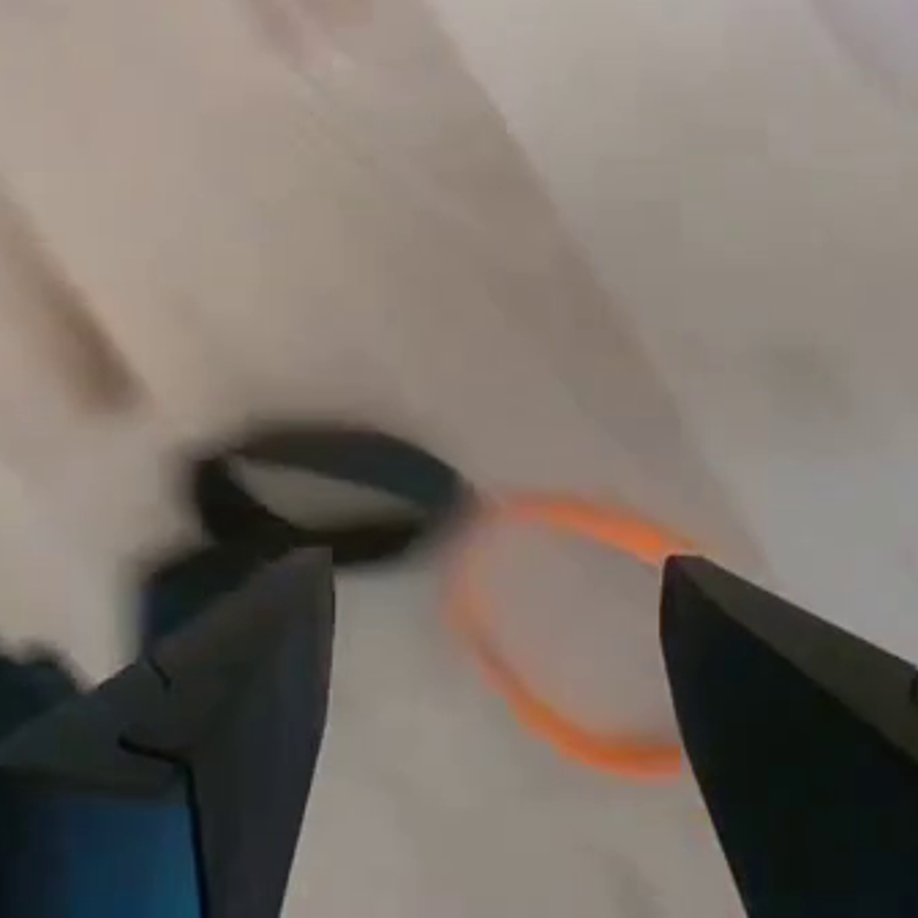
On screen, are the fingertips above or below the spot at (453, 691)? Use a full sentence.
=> The fingertips appear above the spot at (453, 691) in the image.
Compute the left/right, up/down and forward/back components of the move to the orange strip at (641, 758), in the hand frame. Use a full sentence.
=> I can touch the orange strip at (641, 758) with my fingertips by moving 33 mm to the right, 69 mm down and 48 mm forward.
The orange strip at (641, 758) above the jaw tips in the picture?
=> No.
